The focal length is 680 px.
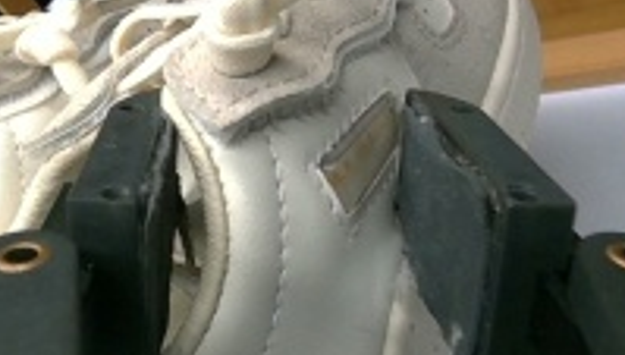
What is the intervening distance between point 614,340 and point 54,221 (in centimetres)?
7.2

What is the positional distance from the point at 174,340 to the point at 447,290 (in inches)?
1.33

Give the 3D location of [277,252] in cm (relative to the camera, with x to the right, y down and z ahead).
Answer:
(-0.5, 1.0, 8.9)

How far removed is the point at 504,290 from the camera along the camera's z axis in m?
0.077

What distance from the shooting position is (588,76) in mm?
269

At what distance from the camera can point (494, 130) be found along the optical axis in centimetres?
9.2

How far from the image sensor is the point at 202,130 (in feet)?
0.298

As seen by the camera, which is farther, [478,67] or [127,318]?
[478,67]

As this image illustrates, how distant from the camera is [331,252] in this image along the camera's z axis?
0.306 feet

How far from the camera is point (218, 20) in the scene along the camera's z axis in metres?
0.092

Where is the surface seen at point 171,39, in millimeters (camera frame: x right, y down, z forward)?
(-25, -24, 117)

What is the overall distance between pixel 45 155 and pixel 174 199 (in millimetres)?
37

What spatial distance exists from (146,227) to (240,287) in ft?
0.061

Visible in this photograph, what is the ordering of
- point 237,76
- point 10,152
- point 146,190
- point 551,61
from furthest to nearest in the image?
point 551,61, point 10,152, point 237,76, point 146,190

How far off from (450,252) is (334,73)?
31mm

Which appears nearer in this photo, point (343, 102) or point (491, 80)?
point (343, 102)

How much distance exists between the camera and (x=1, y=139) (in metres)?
0.120

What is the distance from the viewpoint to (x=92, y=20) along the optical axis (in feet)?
0.461

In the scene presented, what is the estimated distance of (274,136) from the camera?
0.093 metres

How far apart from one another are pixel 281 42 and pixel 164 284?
1.57 inches

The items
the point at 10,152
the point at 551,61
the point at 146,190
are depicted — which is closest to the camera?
the point at 146,190

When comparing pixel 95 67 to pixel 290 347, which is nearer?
pixel 290 347

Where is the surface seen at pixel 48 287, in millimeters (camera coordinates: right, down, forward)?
(-24, 10, 62)
